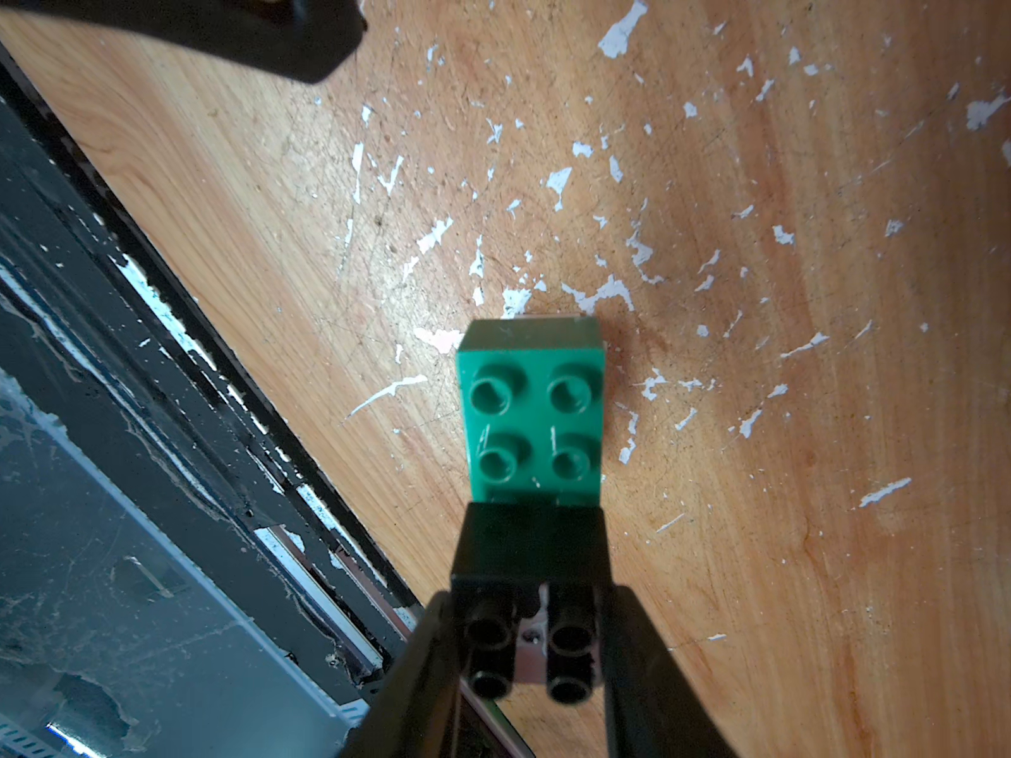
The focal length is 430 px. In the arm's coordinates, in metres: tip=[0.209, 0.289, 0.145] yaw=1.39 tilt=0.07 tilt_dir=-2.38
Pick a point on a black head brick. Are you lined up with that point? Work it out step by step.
Black head brick: at (531, 557)
Spot straight below the gripper: (535, 611)
Gap right in the image ≈ -0.001 m
Gap up in the image ≈ 0.018 m
Image right, in the arm's axes = (cos(yaw), sin(yaw)) = (cos(1.39), sin(1.39)) = (0.180, 0.984)
Image up, in the arm's axes = (-sin(yaw), cos(yaw)) = (-0.984, 0.180)
Move = gap right × image right + gap up × image up = -0.001 × (0.180, 0.984) + 0.018 × (-0.984, 0.180) = (-0.018, 0.002) m
Target = tip + move = (0.209, 0.289) + (-0.018, 0.002) = (0.191, 0.291) m
Distance to move = √((-0.018)² + 0.002²) = 0.018 m
Lined up (within 0.02 m)? 0.018 < 0.02, so yes
